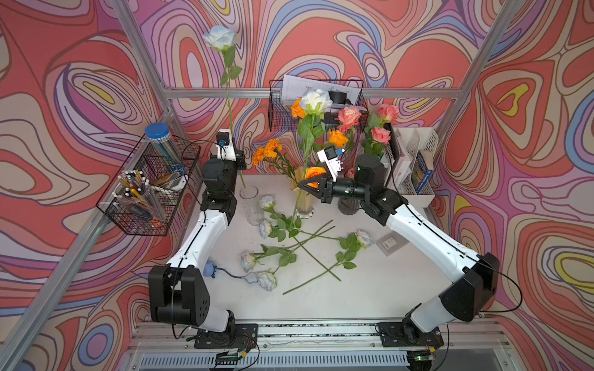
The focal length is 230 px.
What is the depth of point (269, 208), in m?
1.045
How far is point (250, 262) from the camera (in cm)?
87.0
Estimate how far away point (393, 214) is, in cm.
52.4
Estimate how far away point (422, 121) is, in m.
1.033
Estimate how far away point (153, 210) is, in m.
0.693
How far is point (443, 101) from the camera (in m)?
0.962
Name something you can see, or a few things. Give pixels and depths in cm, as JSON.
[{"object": "blue paperback book", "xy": [421, 174], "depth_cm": 102.5}, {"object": "blue lid pencil jar", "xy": [159, 135], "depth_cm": 71.2}, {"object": "pen cup with pens", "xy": [136, 196], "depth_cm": 60.4}]
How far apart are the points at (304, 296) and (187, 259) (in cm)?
51.3
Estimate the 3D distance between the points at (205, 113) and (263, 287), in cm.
77.3
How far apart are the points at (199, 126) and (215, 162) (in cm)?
56.8
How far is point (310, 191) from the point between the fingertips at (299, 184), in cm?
4.2
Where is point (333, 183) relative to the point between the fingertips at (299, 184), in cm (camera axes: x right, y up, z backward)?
9.3, 0.0, 5.0
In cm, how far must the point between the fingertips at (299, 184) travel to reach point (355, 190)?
16.1
